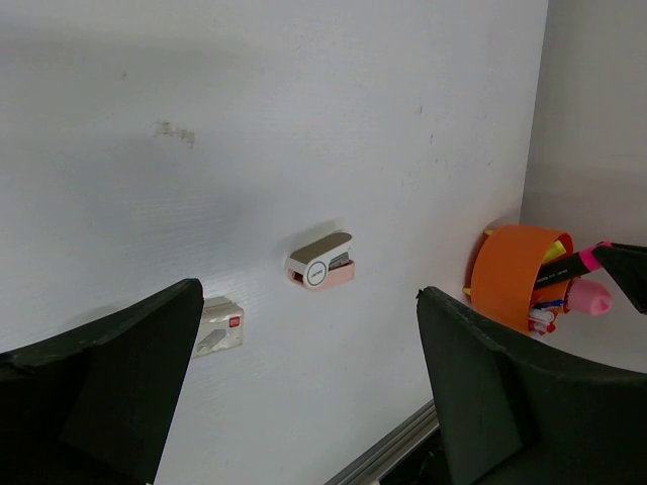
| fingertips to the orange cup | 17.2 in |
